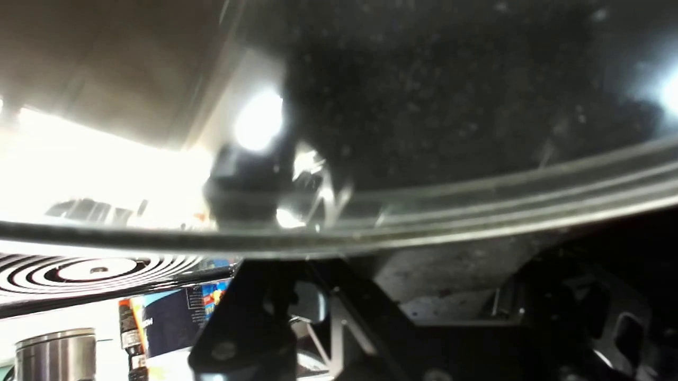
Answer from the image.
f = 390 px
Q: the depth at the point at (47, 344)? Use cm.
A: 86.1
Q: Which one's further back, the point at (214, 327) or the point at (83, 261)?
A: point at (83, 261)
Q: Compared with the point at (580, 343), is the point at (301, 270) closer to the camera? Reply YES or NO.
A: NO
Q: Depth check: which is nearer the camera, the point at (623, 309) or the point at (521, 350)?
A: point at (521, 350)
Q: Using depth, how far is the point at (623, 309) from the point at (521, 350)? Use cm.
A: 4.4
